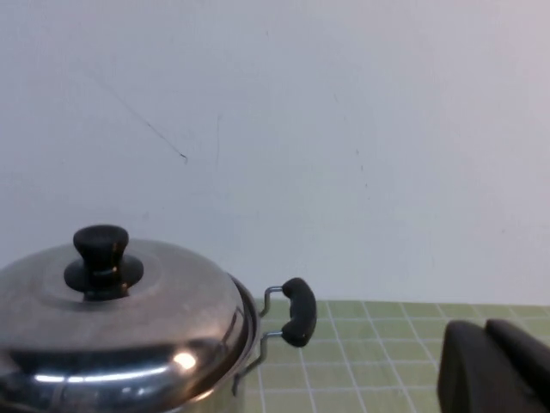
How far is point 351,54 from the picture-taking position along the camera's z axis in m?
0.531

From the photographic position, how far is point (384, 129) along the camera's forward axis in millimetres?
569

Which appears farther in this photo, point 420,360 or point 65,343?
point 420,360

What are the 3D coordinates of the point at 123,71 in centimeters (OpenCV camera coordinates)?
(-15.0, -14.6, 52.3)

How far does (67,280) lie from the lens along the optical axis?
1.186ft

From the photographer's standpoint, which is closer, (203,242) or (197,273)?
(197,273)

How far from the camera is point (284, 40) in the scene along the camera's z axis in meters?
0.521

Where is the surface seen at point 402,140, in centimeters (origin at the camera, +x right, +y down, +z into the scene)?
(14.2, -8.5, 57.6)

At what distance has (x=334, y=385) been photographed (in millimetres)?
522

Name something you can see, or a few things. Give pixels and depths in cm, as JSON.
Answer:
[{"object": "lid", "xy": [154, 327], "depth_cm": 34.3}]

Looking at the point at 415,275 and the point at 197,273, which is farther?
the point at 415,275

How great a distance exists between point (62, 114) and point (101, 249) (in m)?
0.246

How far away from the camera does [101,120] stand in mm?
545

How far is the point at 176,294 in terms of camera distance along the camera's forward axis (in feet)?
1.233

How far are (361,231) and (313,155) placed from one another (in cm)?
11.6

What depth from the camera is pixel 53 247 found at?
60.3 cm

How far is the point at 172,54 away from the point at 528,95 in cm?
37.6

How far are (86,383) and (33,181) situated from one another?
0.331 m
